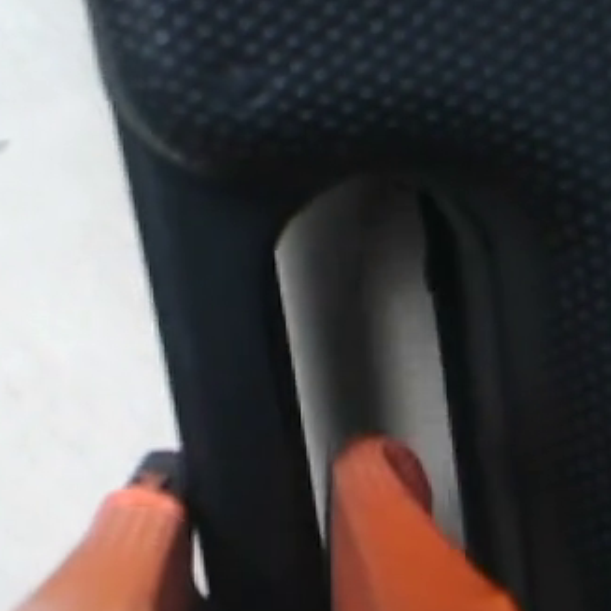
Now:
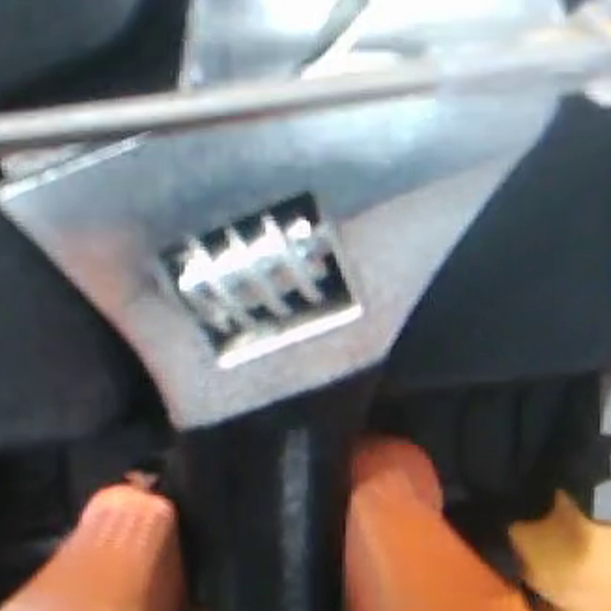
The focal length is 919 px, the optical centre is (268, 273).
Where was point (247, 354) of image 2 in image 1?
out of view
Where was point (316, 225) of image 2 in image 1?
out of view
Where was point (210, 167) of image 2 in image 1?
out of view
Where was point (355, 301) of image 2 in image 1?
out of view
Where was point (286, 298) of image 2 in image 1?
out of view
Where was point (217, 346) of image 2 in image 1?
out of view
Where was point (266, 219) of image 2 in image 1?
out of view
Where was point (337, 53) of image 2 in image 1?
out of view
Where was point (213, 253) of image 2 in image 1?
out of view
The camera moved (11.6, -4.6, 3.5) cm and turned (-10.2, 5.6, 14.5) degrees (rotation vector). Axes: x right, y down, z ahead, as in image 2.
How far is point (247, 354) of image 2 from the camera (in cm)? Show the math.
In image 1: out of view, so can't triangulate
Depth by eye ≈ 9.4 cm
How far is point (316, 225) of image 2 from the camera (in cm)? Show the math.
In image 1: out of view, so can't triangulate
Depth by eye ≈ 8.9 cm
